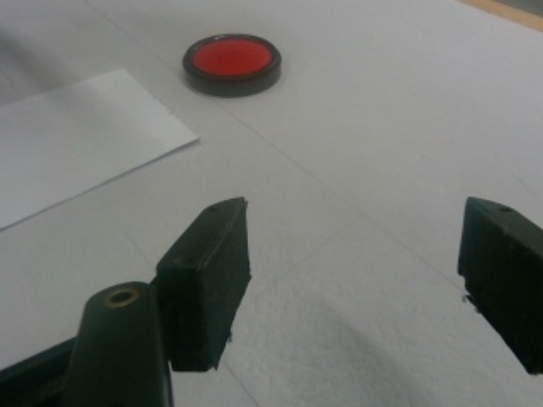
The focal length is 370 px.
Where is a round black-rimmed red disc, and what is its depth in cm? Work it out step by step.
Location: (231, 61)
Edge pixels: (184, 65), (279, 65)
Apparent size = 279 - 184 = 95 px
True size ≈ 6.5 cm
Distance = focal length · true size / apparent size = 370 · 6.5 / 95 = 25.3 cm
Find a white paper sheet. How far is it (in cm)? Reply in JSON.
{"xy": [53, 143], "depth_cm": 20.9}
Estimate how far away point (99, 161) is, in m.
0.20
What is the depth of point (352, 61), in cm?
28.9
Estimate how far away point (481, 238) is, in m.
0.09
